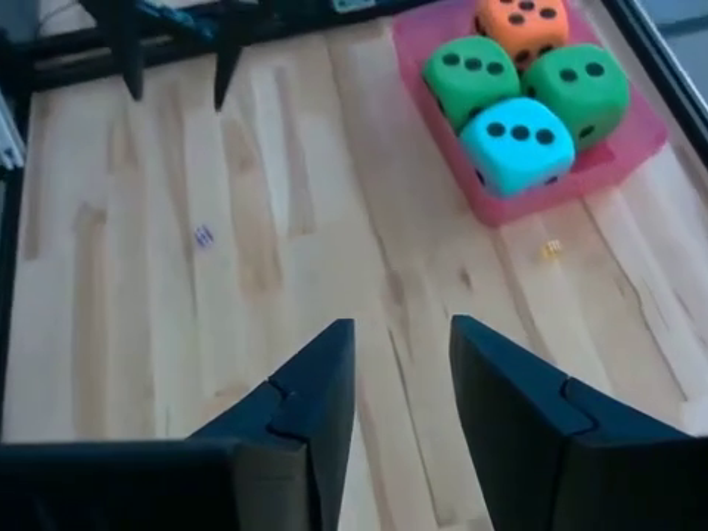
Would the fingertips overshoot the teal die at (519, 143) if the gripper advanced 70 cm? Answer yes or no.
yes

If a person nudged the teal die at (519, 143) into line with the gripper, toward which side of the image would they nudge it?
left

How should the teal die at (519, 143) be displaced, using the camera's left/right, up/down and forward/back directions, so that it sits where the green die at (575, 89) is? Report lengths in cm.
right: 5.9 cm, up: 5.6 cm, forward: 2.0 cm

